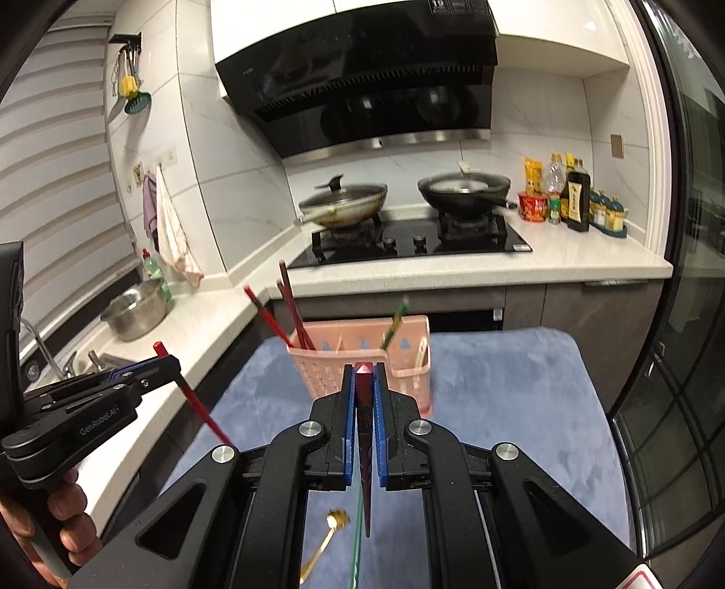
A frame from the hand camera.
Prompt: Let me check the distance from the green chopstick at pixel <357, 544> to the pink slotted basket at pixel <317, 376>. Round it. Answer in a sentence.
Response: The estimated distance from the pink slotted basket at pixel <317, 376> to the green chopstick at pixel <357, 544> is 0.24 metres.

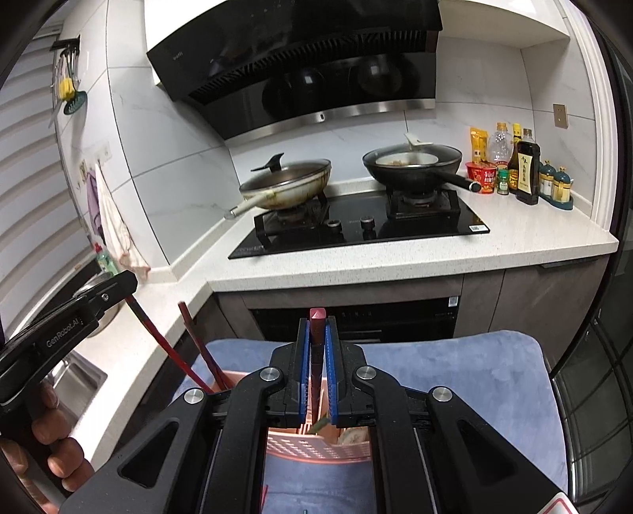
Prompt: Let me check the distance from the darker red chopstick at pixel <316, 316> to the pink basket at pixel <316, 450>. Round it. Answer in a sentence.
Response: The estimated distance from the pink basket at pixel <316, 450> to the darker red chopstick at pixel <316, 316> is 0.21 metres.

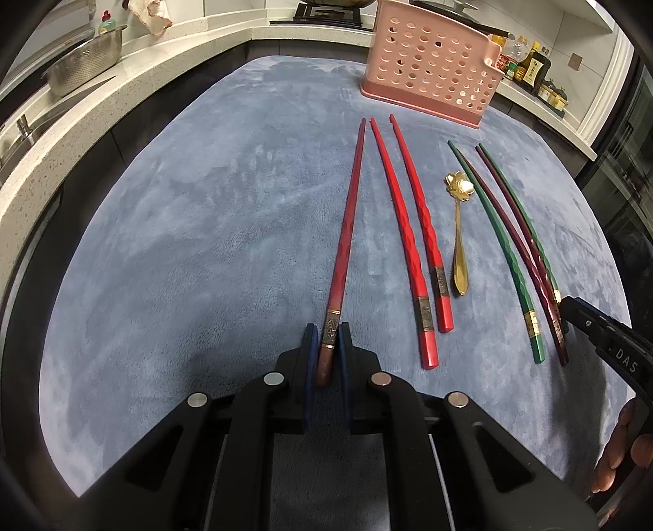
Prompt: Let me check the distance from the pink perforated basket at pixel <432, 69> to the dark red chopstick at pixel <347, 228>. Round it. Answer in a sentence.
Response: The estimated distance from the dark red chopstick at pixel <347, 228> to the pink perforated basket at pixel <432, 69> is 0.26 metres.

